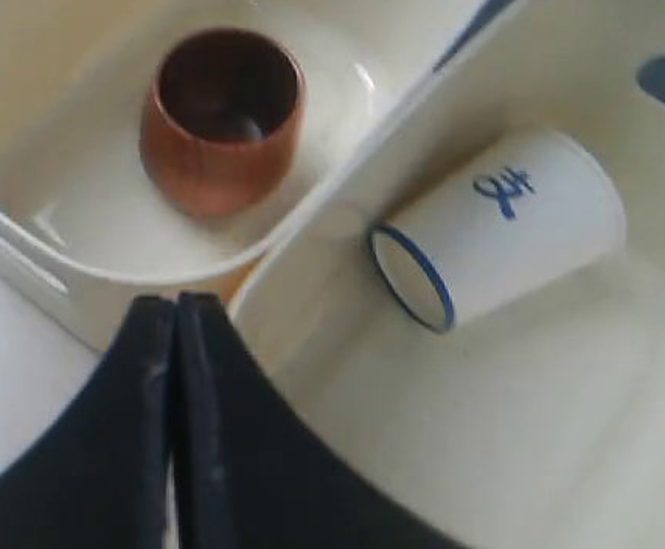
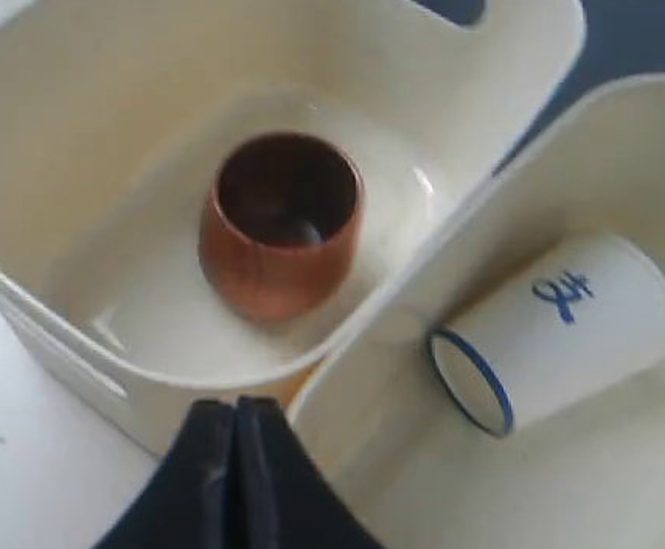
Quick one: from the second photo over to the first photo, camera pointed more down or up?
down

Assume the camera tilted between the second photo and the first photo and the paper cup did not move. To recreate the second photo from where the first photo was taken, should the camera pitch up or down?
up

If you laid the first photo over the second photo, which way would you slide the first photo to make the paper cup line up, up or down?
down

